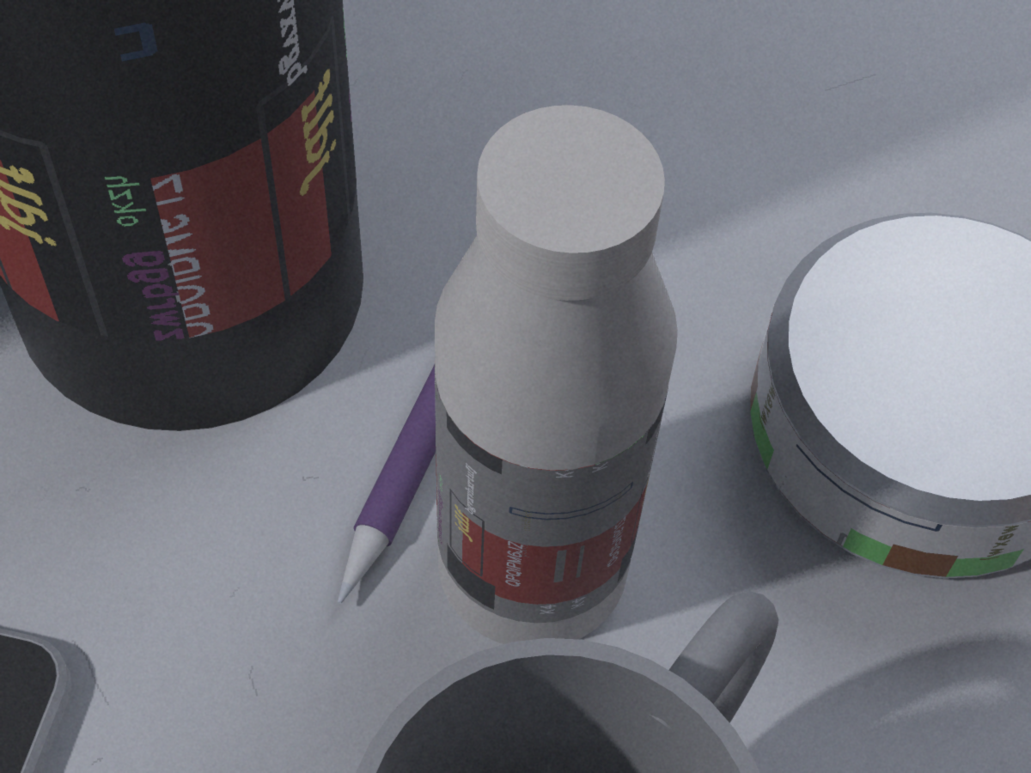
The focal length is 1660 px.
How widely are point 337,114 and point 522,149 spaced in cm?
9.4

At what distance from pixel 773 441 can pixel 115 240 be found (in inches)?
6.11

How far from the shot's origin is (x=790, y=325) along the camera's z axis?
38.0 cm

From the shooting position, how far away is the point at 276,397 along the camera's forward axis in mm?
402

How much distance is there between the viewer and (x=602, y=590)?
0.359 m

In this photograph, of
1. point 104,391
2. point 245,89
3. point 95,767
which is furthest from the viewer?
point 104,391

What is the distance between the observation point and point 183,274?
1.139ft

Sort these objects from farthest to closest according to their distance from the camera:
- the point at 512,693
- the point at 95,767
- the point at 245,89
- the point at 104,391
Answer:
the point at 104,391, the point at 95,767, the point at 245,89, the point at 512,693

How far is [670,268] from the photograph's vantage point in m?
0.430

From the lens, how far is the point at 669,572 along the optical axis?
1.263 ft

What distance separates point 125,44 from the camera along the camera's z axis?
28.8 cm

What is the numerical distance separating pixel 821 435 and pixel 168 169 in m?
0.152

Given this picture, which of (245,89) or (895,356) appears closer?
(245,89)

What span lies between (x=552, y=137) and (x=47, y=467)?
18.1cm

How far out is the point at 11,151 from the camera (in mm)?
316

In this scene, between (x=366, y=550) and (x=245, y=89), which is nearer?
(x=245, y=89)

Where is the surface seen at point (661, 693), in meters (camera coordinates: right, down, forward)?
(0.024, 0.051, 0.276)

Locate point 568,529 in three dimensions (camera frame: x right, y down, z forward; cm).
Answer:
(1.0, 2.8, 32.3)

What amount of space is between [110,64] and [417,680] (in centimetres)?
15.3

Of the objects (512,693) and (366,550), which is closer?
(512,693)

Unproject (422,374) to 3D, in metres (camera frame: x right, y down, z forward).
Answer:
(-0.023, -0.003, 0.411)

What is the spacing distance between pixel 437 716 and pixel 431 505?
0.379 ft

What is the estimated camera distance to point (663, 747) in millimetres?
293
